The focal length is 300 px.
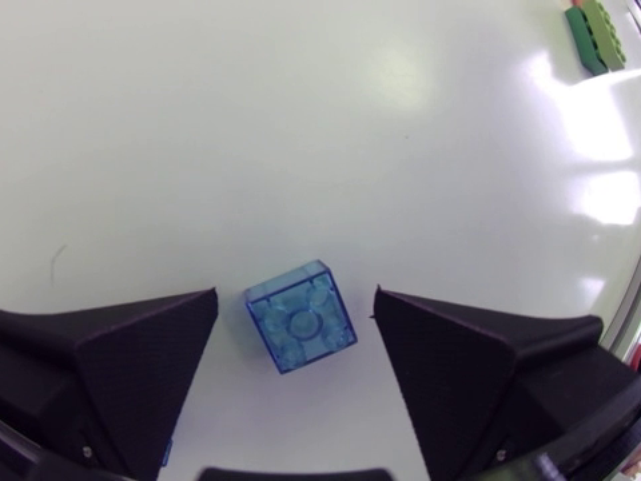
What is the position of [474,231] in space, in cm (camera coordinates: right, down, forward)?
(7.6, -0.3, 13.6)

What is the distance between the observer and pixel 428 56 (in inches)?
4.81

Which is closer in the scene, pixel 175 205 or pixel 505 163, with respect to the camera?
pixel 175 205

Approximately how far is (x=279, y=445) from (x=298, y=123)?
151mm

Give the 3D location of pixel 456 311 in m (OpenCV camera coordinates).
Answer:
(0.037, 0.020, 0.075)

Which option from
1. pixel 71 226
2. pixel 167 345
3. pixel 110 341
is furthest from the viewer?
pixel 71 226

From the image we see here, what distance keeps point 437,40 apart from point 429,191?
0.263ft

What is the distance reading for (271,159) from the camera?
0.113 m

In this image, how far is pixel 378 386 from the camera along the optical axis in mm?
134

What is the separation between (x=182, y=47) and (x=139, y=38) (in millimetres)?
23

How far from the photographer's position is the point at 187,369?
3.39 inches

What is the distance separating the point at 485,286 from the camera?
141mm

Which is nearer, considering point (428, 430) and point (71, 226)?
point (428, 430)

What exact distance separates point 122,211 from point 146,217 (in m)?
0.011

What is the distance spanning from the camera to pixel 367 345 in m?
0.130

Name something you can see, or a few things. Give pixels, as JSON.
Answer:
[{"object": "small see-through blue brick", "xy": [301, 317]}]

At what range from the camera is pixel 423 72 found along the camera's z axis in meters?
0.122

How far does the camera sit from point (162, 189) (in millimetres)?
105
